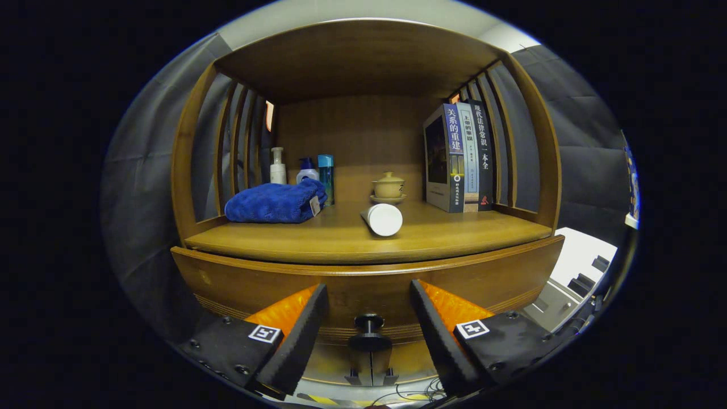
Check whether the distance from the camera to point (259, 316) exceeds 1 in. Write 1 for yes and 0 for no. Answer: 1
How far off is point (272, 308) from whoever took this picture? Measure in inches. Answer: around 3.7 in
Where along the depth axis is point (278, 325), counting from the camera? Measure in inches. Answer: around 3.1 in
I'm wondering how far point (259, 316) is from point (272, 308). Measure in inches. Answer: around 0.5 in
